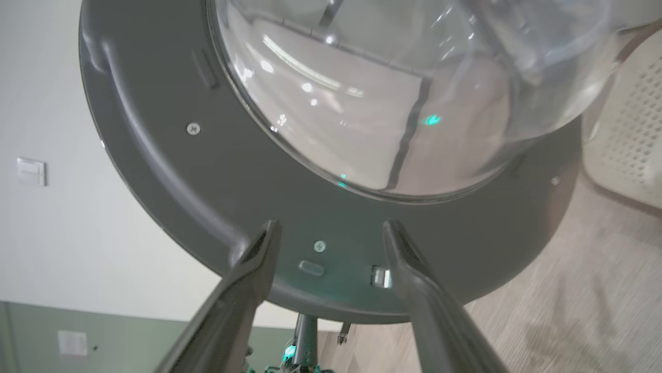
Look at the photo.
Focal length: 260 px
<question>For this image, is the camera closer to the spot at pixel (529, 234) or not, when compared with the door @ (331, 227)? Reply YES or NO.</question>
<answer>NO.</answer>
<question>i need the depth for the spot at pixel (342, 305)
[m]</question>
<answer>Roughly 0.175 meters.</answer>
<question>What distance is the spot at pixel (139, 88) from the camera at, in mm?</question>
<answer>Roughly 160 millimeters.</answer>
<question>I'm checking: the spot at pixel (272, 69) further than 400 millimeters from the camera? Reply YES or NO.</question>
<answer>NO.</answer>
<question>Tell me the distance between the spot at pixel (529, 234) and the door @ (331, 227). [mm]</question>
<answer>Roughly 201 millimeters.</answer>
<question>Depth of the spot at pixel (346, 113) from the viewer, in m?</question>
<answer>Roughly 0.180 meters.</answer>
